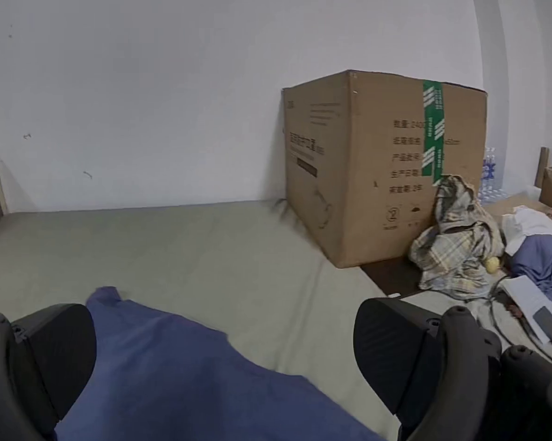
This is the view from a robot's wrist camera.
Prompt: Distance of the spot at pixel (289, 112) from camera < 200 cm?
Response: yes

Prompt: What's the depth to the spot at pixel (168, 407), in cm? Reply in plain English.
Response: The spot at pixel (168, 407) appears at a camera distance of 31.4 cm.

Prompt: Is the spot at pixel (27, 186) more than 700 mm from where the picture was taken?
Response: yes

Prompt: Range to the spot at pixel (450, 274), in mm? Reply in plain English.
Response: The camera is separated from the spot at pixel (450, 274) by 543 mm.

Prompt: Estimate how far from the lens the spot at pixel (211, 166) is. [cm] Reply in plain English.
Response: In this image, the depth of the spot at pixel (211, 166) is roughly 110.9 cm.

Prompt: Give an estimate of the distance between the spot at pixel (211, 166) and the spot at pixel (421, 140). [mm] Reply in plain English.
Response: The spot at pixel (421, 140) lies at a distance from the spot at pixel (211, 166) of about 830 mm.

